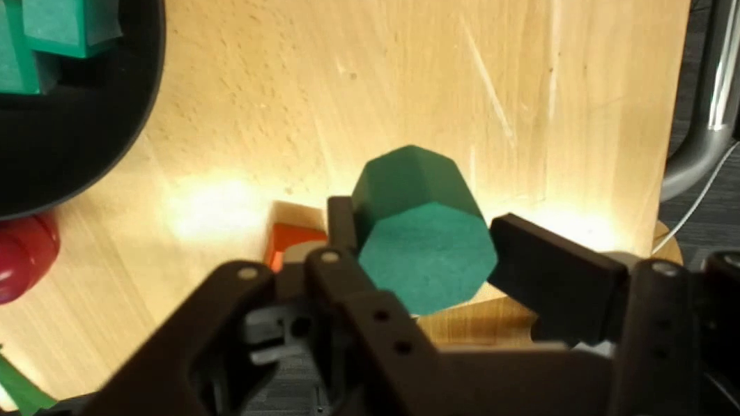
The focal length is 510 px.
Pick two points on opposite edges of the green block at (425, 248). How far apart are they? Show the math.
Real size ≈ 5.3 cm
Edges: (384, 154), (450, 306)
Size in the image = √((450 − 384)² + (306 − 154)²) = 166 px
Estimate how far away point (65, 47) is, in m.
0.209
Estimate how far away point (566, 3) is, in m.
0.269
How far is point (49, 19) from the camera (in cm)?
20.3
